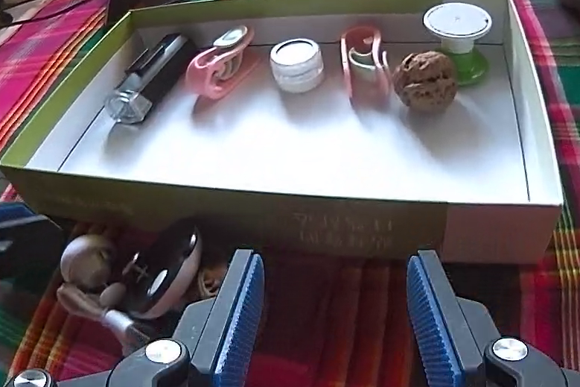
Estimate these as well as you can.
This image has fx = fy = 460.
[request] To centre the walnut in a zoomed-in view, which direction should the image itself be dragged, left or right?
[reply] Left
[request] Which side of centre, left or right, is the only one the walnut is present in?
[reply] Right
